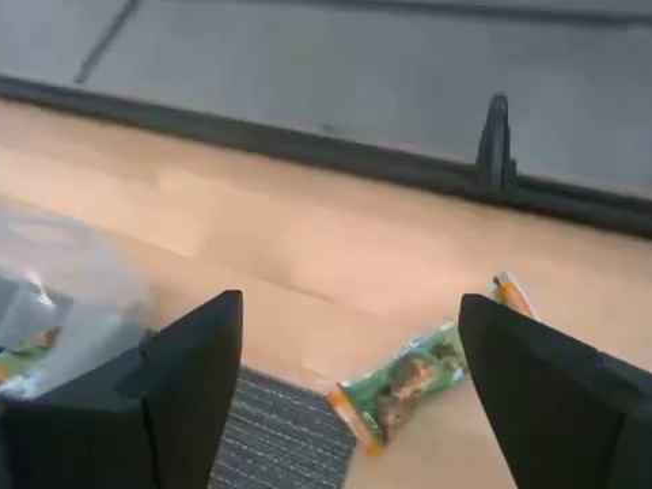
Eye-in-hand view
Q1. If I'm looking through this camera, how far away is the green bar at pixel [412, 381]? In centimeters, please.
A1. 25.6 centimeters

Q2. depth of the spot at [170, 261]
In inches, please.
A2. 13.2 inches

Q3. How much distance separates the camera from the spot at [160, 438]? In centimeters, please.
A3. 6.0 centimeters

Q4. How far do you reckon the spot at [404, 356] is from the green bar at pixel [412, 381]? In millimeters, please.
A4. 15 millimeters

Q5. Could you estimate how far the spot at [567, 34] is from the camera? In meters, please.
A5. 1.341 meters

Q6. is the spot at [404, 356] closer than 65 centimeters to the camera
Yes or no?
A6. yes

